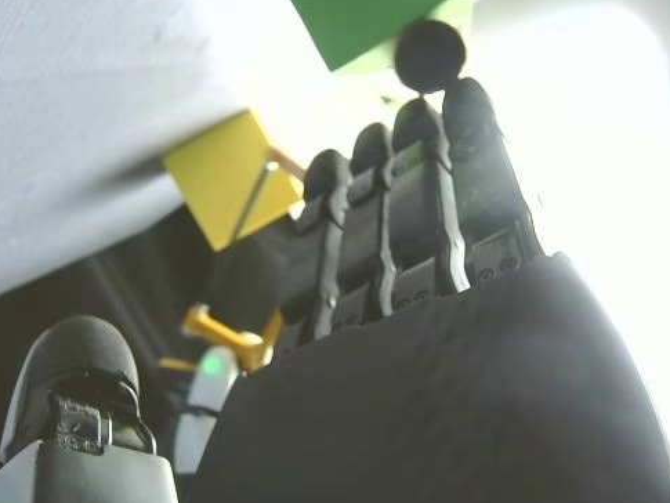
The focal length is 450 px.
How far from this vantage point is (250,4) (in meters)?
0.235

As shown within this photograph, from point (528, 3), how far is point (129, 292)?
0.860m

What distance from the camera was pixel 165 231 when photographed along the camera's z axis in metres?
1.036

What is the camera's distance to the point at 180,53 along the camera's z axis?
24.4 centimetres

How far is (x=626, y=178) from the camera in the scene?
58.1 centimetres

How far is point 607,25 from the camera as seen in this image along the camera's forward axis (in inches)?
20.04

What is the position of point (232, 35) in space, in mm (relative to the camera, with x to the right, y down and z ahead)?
(-58, -124, 261)

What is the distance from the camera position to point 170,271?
1.028 m

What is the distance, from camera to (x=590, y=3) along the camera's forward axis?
505 millimetres

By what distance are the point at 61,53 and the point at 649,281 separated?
0.710 meters

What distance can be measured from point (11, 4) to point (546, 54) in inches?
22.57

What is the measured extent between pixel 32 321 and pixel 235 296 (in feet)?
1.216

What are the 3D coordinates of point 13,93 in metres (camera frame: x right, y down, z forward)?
(-0.138, -0.068, 0.193)

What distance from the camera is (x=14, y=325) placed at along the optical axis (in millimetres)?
760

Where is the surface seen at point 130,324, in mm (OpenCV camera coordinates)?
(-420, 149, 932)

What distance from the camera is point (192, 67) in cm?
27.3
